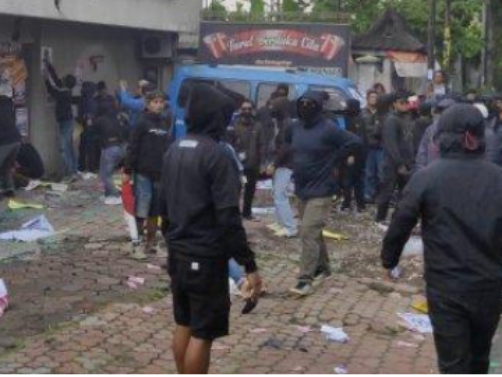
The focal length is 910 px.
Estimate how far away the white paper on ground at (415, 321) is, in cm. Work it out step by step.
Endpoints: (398, 317), (431, 323)
True size ~ 25.8 cm
Size in pixels = sqrt((431 - 398)**2 + (323 - 317)**2) = 34 px
Distance from the camera = focal length * true size / size in pixels = 910 * 25.8 / 34 = 690.5 cm
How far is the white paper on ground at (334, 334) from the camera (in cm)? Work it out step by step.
Endpoints: (319, 330), (348, 336)
True size ~ 22.1 cm
Size in pixels = sqrt((348 - 319)**2 + (336 - 330)**2) = 30 px
Distance from the camera = focal length * true size / size in pixels = 910 * 22.1 / 30 = 670.4 cm
